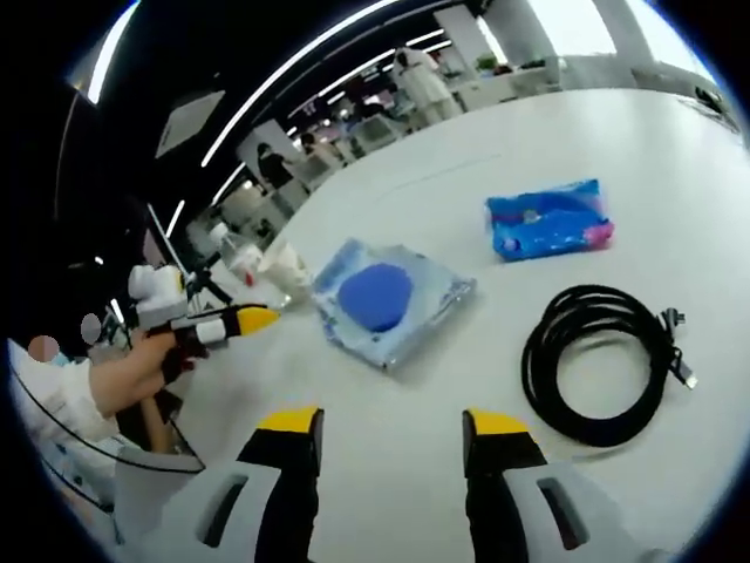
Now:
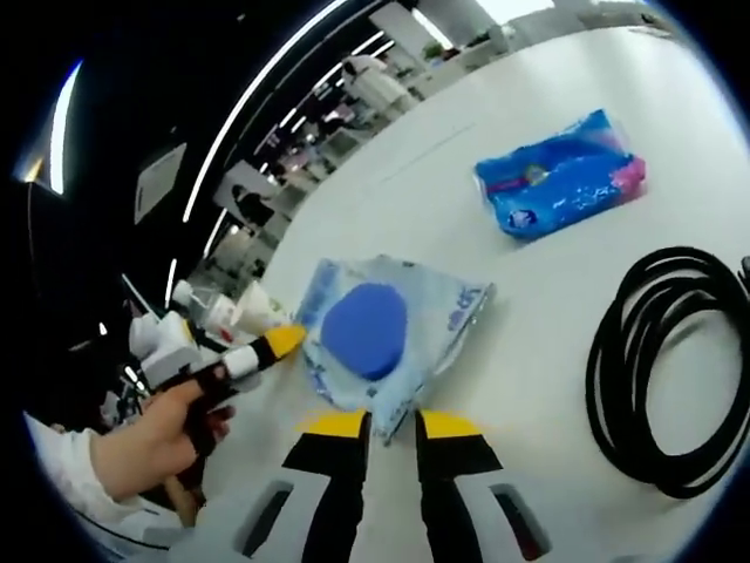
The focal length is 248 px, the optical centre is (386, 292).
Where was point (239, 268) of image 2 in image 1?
[244, 223]
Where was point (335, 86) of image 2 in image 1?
[382, 71]
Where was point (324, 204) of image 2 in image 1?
[348, 187]
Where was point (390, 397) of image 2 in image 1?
[390, 343]
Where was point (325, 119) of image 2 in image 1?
[365, 100]
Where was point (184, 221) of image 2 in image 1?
[202, 165]
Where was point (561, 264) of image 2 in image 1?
[527, 281]
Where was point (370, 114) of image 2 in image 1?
[410, 107]
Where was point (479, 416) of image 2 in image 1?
[449, 365]
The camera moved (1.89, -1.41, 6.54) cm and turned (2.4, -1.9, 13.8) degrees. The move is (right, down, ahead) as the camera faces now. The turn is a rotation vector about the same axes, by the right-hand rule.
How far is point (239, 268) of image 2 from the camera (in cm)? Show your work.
Match in image 1: (244, 223)
Lens distortion: too large to triangulate
Depth by eye: about 407.9 cm
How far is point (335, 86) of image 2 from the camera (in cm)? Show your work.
Match in image 1: (382, 71)
Lens distortion: too large to triangulate
Depth by eye: about 223.5 cm
